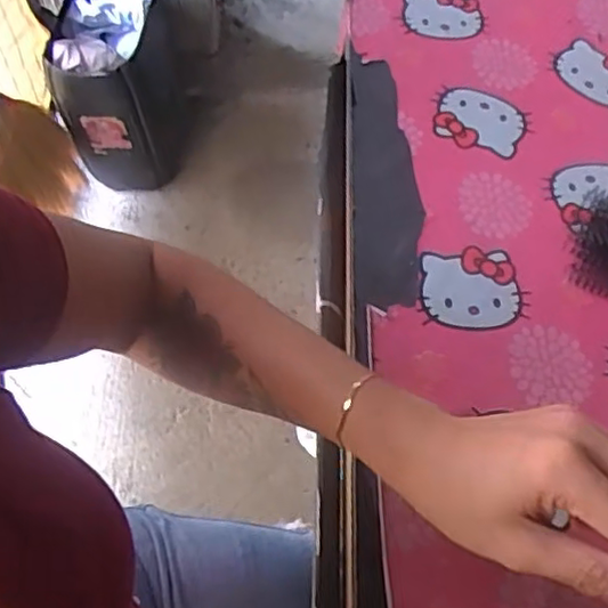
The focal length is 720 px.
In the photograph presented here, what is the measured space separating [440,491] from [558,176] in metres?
0.392

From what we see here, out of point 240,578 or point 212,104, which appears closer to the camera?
point 240,578

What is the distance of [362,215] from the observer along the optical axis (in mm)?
604

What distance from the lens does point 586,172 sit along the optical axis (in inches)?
25.15

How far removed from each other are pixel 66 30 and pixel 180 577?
125.6 cm

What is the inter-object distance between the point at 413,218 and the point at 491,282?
0.274 feet

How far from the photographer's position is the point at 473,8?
28.95 inches

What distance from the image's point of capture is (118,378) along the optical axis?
4.957ft

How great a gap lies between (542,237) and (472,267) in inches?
2.79

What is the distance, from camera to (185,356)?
0.444 metres

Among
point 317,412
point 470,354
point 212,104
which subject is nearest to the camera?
point 317,412

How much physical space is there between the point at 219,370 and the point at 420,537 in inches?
7.04

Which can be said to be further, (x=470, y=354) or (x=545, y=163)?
(x=545, y=163)

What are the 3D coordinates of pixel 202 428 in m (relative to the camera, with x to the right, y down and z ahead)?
(-0.201, 0.248, 1.426)

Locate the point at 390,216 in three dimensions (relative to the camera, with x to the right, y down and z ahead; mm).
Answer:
(73, -74, 600)

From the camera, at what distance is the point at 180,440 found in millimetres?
1441

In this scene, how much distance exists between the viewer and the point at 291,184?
5.874ft

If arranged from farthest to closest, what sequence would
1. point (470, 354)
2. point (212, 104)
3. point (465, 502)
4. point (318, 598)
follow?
point (212, 104) → point (470, 354) → point (318, 598) → point (465, 502)

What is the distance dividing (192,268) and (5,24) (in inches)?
41.74

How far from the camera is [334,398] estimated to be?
390 millimetres

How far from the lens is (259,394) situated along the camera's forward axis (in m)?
0.424

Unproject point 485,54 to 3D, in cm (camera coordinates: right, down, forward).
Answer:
(18.0, -24.8, 70.8)

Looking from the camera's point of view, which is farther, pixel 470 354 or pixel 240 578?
pixel 240 578
